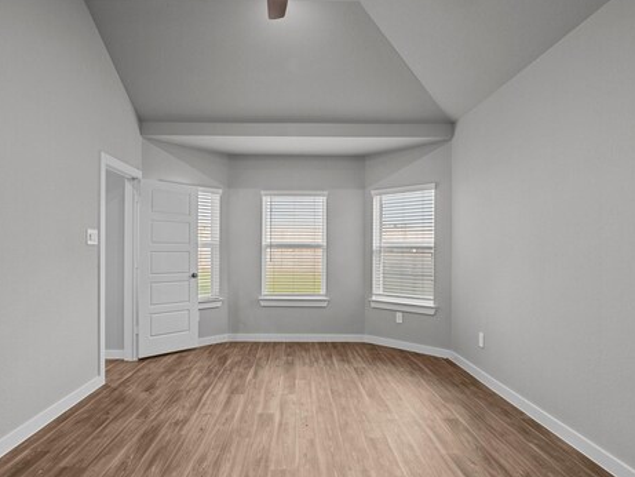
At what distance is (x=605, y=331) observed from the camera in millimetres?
2566

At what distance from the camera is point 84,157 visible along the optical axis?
3.44 meters

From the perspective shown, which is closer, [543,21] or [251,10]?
[543,21]

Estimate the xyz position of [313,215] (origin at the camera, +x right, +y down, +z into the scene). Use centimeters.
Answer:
(-6, -30, 570)

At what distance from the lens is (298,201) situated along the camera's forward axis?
570 cm

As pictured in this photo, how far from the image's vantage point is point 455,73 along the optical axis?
3963 mm

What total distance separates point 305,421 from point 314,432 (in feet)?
0.64

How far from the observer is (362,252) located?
223 inches

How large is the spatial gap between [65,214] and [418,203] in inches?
148

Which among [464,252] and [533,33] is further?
[464,252]

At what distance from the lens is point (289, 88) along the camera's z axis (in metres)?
4.39

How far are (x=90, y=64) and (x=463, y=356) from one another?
452 cm

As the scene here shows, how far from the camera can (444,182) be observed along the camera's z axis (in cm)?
498

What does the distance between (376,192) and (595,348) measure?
3289 mm

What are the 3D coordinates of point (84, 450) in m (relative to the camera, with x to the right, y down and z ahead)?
(-1.45, 1.31, 2.58)

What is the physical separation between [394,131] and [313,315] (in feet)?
8.30

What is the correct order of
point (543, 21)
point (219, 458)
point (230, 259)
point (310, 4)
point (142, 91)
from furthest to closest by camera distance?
point (230, 259), point (142, 91), point (310, 4), point (543, 21), point (219, 458)

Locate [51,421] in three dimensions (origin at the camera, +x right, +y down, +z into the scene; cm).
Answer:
(-191, 131, 297)

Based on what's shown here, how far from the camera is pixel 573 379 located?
2.82m

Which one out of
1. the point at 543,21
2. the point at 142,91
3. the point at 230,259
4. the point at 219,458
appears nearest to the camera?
the point at 219,458

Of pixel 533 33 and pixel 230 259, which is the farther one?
pixel 230 259

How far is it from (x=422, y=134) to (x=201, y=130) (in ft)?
8.07

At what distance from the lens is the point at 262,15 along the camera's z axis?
3.67 metres
